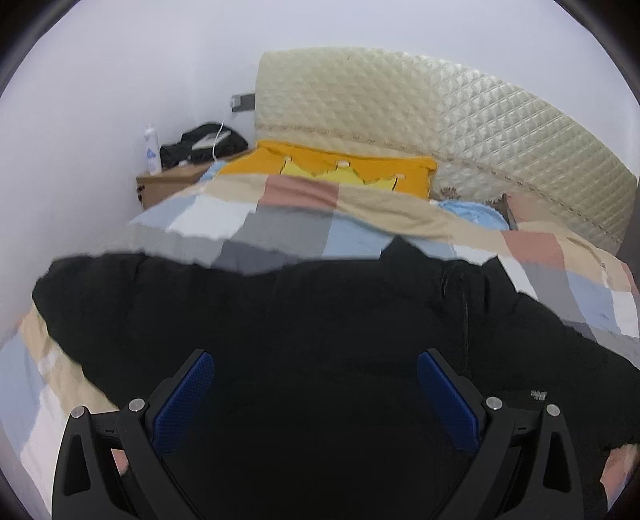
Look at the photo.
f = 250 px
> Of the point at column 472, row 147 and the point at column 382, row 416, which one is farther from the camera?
the point at column 472, row 147
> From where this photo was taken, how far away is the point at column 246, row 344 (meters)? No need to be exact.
roughly 0.23 meters
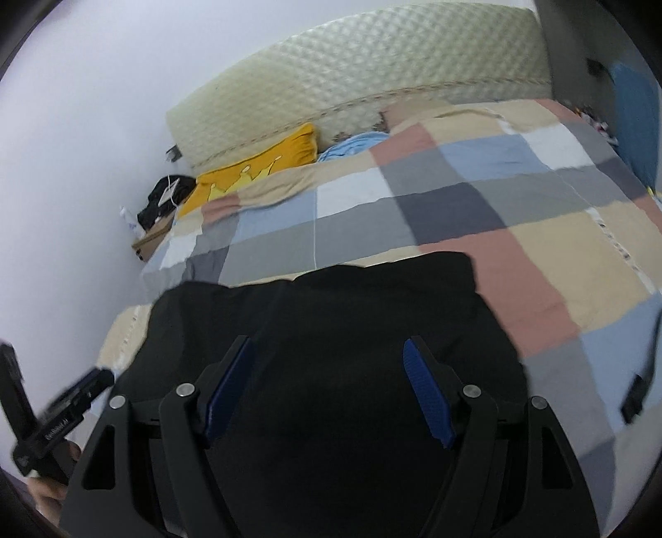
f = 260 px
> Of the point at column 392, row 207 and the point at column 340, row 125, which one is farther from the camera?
the point at column 340, row 125
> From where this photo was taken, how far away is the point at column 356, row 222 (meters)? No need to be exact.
roughly 0.53 meters
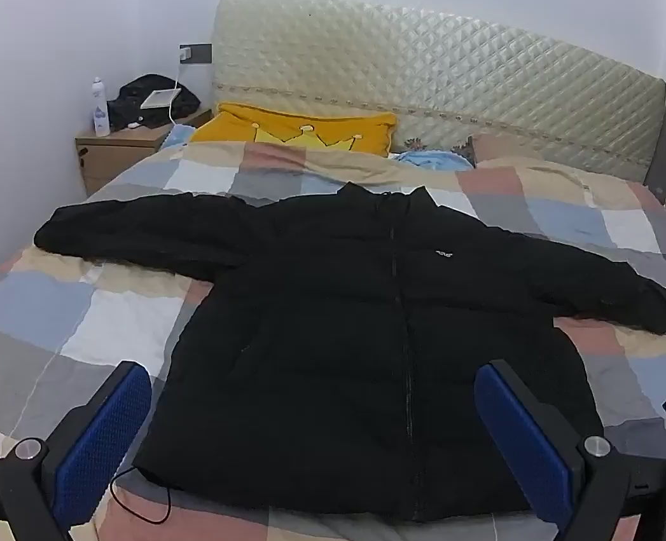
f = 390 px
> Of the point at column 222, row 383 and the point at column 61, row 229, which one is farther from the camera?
the point at column 61, row 229
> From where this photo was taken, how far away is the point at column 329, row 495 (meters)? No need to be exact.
roughly 0.33 meters
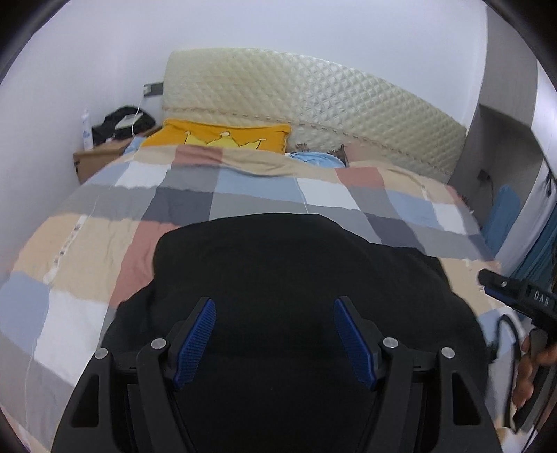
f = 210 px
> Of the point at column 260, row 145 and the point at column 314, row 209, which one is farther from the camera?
the point at column 260, row 145
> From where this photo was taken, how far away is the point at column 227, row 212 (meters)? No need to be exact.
roughly 0.53 meters
